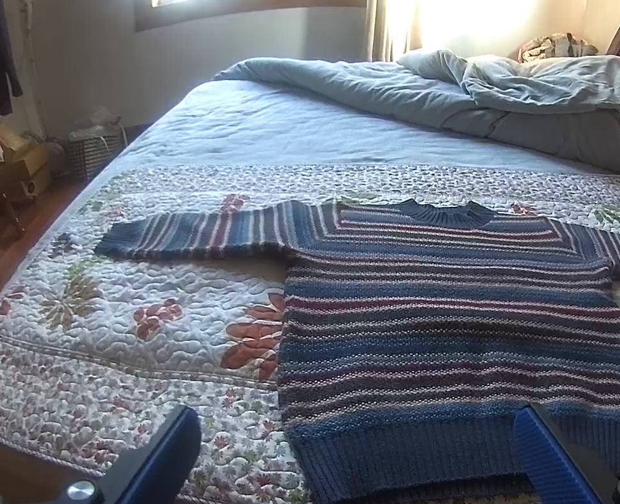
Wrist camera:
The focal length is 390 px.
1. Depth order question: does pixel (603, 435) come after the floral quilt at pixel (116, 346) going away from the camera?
No
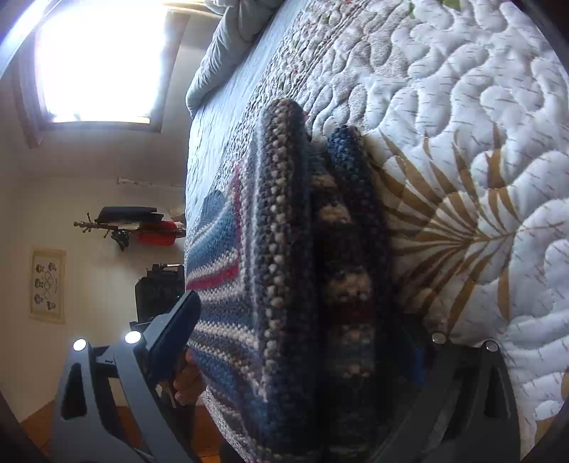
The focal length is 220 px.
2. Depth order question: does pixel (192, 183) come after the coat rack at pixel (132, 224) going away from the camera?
No
